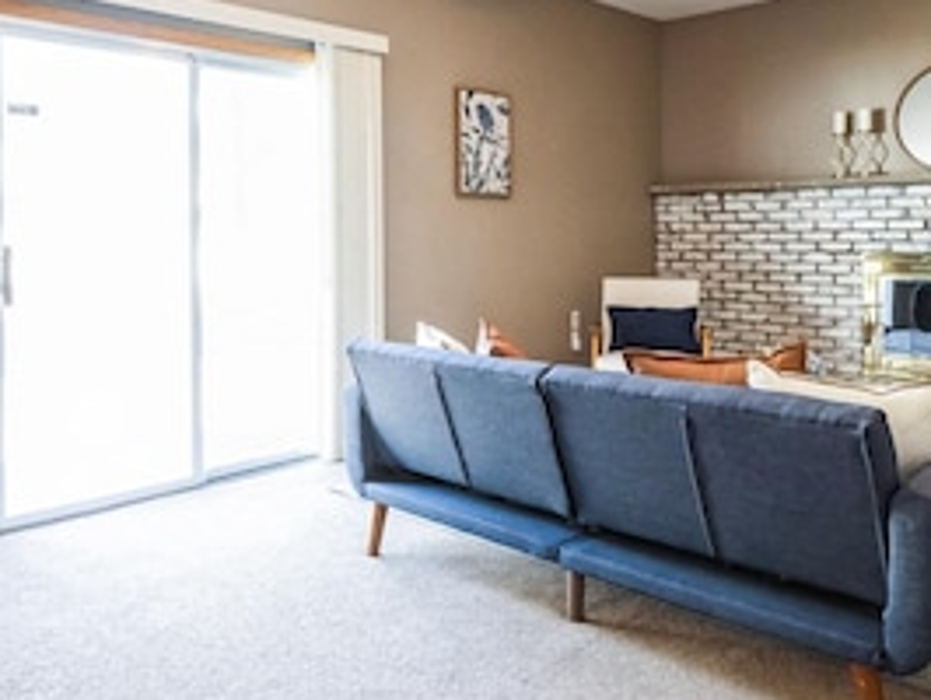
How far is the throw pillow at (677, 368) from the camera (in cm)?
272.7
